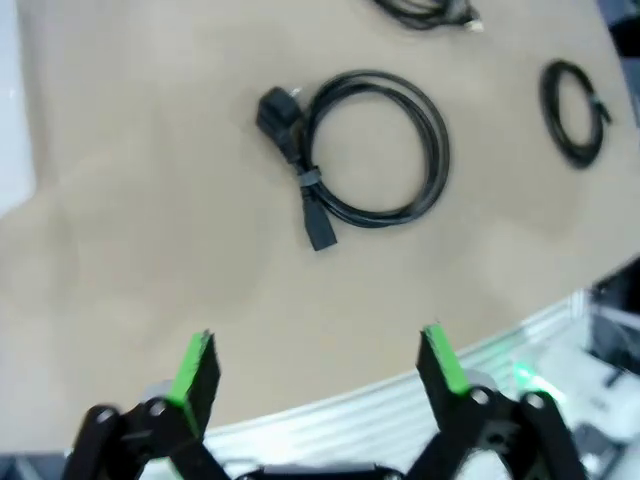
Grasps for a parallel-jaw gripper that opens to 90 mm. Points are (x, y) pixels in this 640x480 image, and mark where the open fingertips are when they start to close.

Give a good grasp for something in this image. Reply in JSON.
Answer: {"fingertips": [[581, 139], [589, 172]]}

